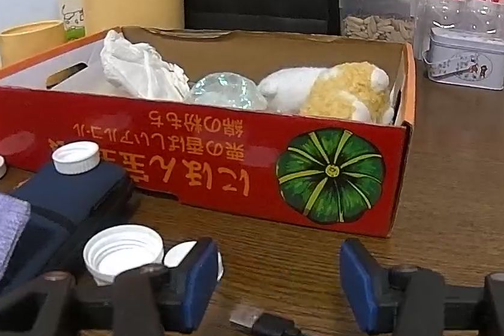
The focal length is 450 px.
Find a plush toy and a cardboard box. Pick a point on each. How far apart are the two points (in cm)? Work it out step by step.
Plush toy: at (353, 90), depth ≈ 31.9 cm
Cardboard box: at (330, 174), depth ≈ 23.5 cm
Difference across the image ≈ 6.1 cm
Depth difference = 31.9 - 23.5 = 8.4 cm
Distance = √(difference across the image² + depth difference²) = √(6.1² + 8.4²) = 10.4 cm
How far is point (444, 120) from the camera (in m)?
0.42
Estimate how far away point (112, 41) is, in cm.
33.3
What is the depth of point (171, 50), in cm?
48.0
